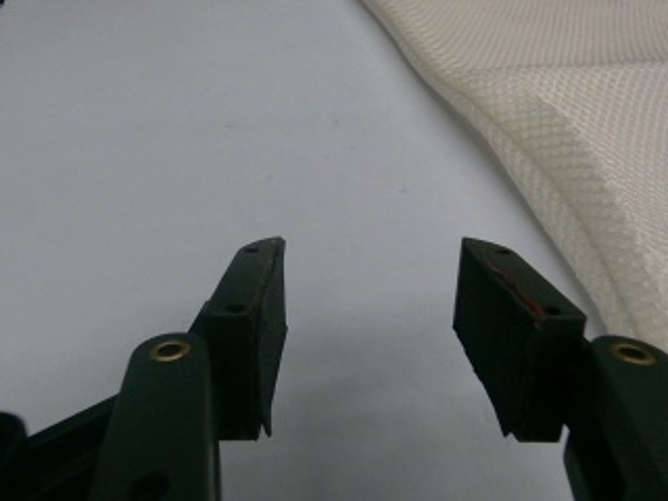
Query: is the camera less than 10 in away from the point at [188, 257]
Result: yes
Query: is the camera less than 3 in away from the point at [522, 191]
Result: no
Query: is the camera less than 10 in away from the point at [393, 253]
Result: yes
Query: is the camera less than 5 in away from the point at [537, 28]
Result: no
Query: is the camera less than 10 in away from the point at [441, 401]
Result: yes
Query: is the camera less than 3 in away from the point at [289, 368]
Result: no
